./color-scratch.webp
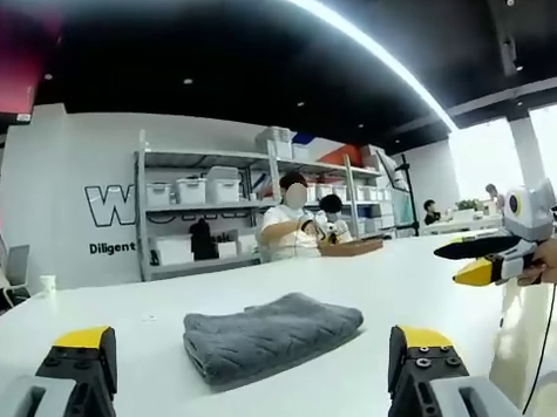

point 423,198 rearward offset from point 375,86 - 219 cm.
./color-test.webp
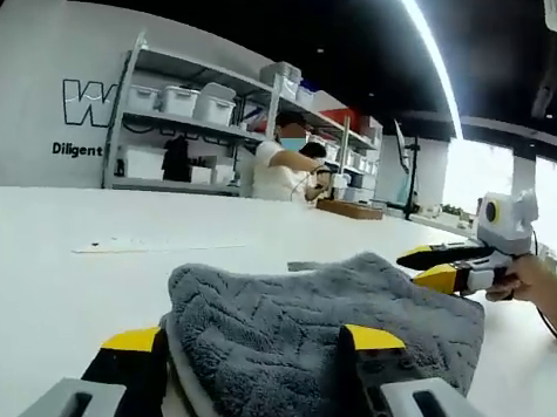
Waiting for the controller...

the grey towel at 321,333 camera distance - 12 cm.
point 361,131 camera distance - 480 cm.
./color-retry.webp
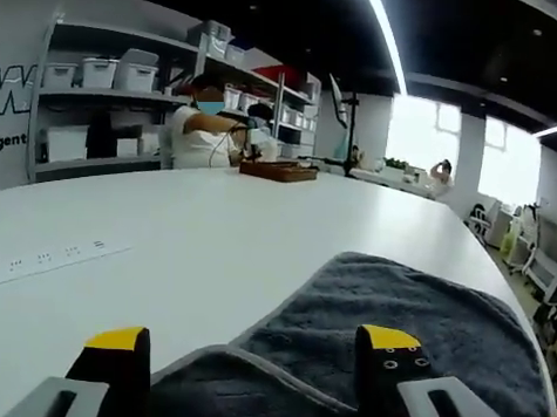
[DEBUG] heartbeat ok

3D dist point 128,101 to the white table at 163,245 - 255 cm.
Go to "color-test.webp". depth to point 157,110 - 181 cm.
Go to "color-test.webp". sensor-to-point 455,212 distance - 312 cm.
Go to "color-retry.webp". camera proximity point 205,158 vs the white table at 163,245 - The white table at 163,245.
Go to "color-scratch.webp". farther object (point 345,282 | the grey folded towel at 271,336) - Point 345,282.
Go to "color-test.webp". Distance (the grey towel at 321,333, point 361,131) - 525 cm.
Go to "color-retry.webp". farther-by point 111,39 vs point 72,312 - 127 cm.
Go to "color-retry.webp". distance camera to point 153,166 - 257 cm.
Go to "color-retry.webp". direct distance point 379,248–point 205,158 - 112 cm.
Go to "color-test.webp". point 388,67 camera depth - 299 cm.
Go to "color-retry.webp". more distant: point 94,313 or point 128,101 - Point 128,101.
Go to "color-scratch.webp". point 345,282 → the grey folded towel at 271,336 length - 47 cm.
